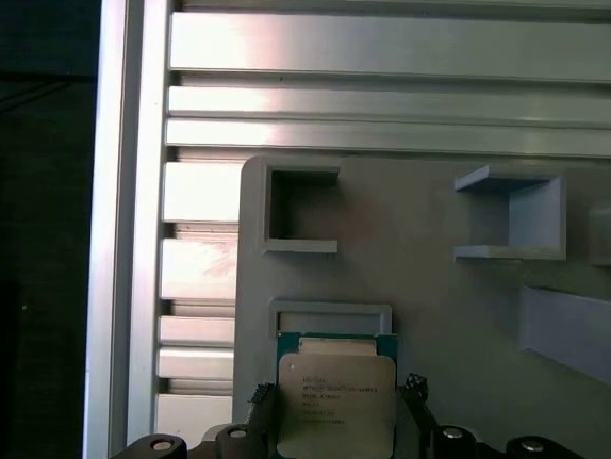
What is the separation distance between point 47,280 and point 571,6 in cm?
118.7

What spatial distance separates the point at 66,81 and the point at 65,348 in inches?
25.50

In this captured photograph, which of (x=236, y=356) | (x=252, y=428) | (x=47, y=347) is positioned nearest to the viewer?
(x=252, y=428)

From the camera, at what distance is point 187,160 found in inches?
8.77

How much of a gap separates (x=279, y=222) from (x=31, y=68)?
121.3 cm

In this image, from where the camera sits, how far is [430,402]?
8.12 inches

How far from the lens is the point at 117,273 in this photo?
0.715 ft

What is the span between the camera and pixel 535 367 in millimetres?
206

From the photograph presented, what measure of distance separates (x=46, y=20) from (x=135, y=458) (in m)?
1.33

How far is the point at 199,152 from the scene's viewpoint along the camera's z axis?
0.729ft

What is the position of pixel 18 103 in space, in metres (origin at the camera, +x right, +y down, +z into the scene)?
(-0.673, -0.295, 0.990)

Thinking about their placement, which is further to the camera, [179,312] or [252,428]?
[179,312]

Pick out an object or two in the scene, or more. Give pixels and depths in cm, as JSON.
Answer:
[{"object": "grey plastic tray", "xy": [450, 325], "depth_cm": 20.7}, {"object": "cpu", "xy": [335, 407], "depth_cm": 15.1}]

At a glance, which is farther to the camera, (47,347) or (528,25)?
(47,347)

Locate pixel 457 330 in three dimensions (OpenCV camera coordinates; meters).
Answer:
(0.075, 0.050, 0.207)

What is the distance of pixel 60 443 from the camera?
1.04 m

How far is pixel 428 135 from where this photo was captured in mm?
218

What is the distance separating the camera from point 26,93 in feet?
3.24
